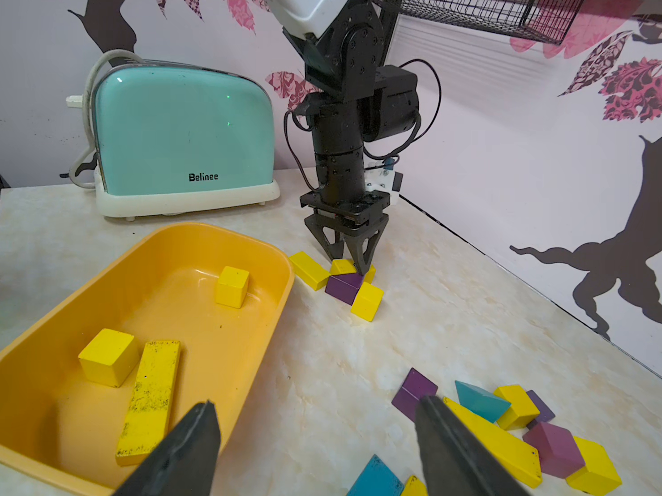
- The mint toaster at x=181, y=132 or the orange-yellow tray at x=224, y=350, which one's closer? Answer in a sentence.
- The orange-yellow tray is nearer the lens.
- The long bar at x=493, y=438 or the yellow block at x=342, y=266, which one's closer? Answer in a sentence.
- The long bar is nearer the lens.
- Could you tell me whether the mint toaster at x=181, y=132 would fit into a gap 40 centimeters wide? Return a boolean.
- true
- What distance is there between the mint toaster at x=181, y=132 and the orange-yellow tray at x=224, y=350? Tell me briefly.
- Straight line: 28.2 centimeters.
